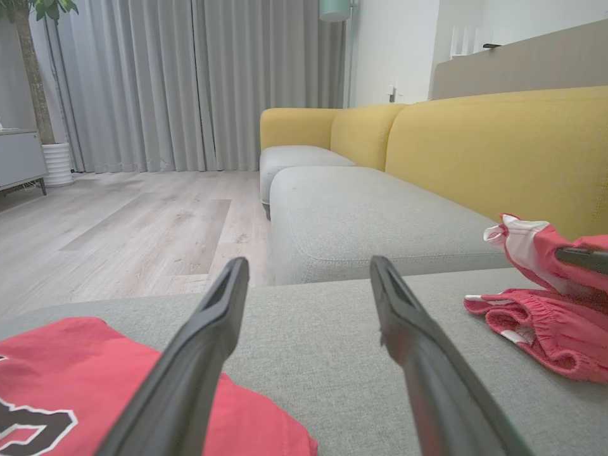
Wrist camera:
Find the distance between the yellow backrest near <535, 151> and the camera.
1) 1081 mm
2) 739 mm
2
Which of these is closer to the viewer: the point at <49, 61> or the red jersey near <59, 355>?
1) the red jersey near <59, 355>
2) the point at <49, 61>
1
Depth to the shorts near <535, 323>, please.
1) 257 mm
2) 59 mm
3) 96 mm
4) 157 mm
1
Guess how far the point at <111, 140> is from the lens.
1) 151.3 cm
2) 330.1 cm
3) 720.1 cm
2
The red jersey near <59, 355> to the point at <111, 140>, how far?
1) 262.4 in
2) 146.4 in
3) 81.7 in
2
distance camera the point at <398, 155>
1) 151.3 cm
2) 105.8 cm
1
